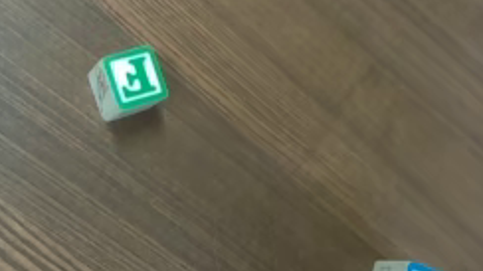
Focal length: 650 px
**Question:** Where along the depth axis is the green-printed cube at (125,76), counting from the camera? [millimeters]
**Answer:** 332 millimeters

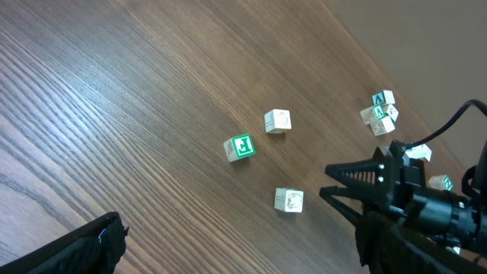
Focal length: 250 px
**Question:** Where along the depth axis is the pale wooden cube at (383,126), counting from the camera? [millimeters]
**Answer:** 491 millimeters

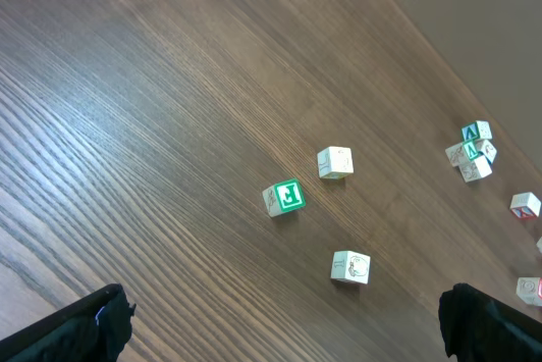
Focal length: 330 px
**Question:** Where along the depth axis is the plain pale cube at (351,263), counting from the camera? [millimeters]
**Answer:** 349 millimeters

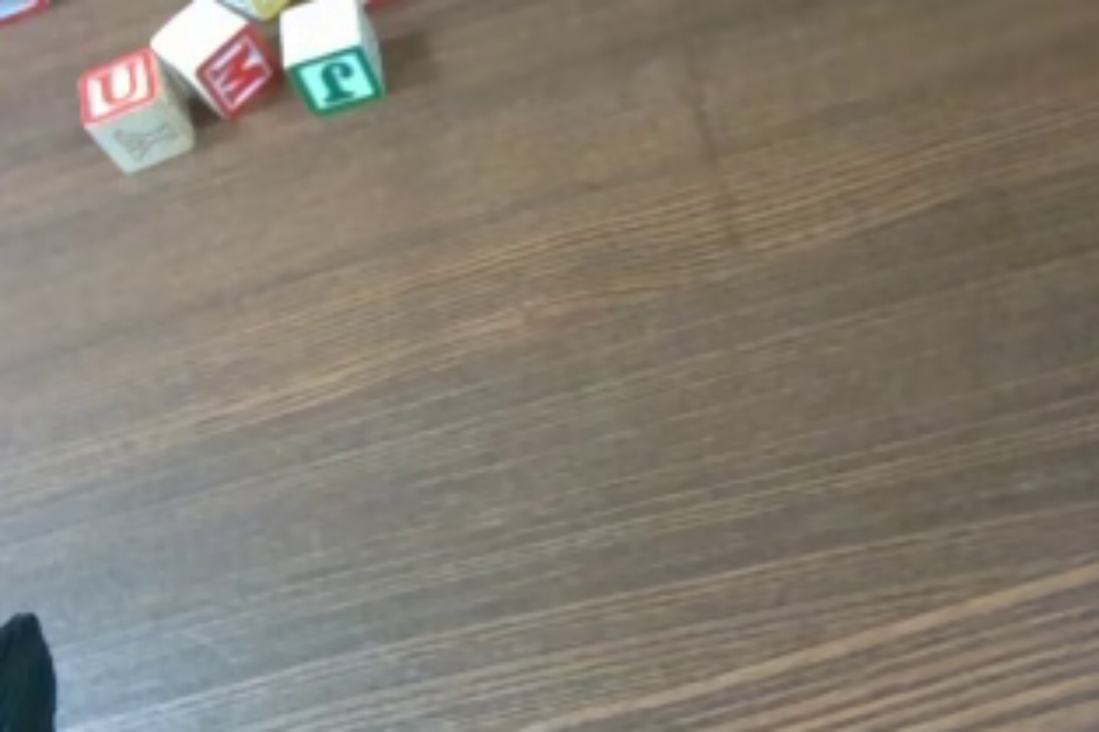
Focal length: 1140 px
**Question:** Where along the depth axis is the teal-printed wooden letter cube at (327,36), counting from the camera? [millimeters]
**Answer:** 425 millimeters

